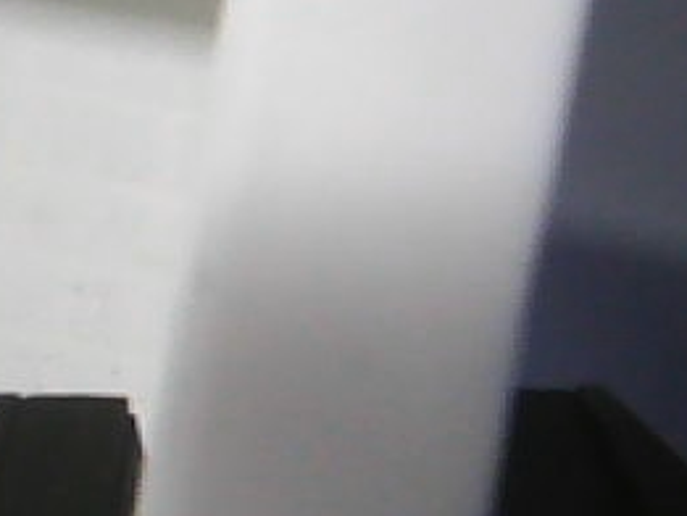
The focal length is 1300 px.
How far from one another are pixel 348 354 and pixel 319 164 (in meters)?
0.012

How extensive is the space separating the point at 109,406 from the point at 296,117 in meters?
0.036

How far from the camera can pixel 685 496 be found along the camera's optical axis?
96 millimetres

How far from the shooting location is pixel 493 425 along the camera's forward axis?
0.282 ft

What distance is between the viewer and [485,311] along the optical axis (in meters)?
0.084

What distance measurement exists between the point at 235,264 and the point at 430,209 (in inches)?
0.52

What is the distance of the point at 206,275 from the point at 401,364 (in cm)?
1.4

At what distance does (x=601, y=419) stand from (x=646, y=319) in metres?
1.016

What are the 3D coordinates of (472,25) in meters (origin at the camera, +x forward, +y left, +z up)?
(0.084, -0.008, 0.015)

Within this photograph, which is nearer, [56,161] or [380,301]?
[380,301]

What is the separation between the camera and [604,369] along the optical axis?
1.099 metres

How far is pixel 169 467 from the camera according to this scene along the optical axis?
0.279 ft

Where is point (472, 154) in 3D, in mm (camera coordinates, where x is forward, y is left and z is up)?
(85, -8, 7)

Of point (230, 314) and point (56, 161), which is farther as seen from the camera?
point (56, 161)

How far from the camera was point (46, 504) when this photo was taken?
9.4 centimetres

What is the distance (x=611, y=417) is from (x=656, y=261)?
3.367 feet

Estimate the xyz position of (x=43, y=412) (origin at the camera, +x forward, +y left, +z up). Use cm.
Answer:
(10.6, 2.4, -1.2)

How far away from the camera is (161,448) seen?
0.085m

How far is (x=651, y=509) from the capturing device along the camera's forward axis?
0.093 meters

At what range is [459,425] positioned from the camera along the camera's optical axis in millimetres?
86
